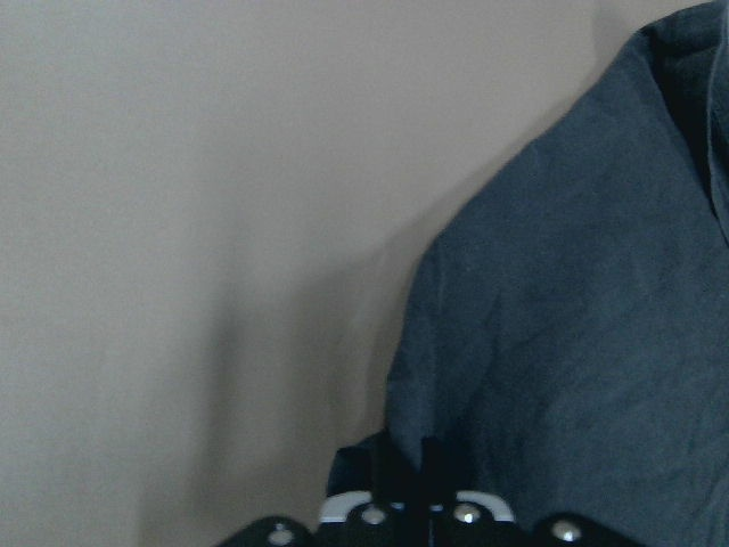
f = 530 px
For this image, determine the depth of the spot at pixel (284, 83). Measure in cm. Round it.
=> 19 cm
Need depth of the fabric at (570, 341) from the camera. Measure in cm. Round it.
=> 21 cm
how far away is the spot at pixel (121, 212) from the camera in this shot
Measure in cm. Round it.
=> 16 cm
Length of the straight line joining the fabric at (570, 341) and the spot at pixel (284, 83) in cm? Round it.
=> 15 cm
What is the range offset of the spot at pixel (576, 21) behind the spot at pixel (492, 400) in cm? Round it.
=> 8 cm
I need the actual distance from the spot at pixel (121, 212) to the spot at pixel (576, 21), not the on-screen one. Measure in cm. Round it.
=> 24 cm
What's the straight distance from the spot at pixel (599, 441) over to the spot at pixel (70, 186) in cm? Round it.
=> 20 cm
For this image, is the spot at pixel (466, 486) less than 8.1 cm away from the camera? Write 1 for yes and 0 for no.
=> 0
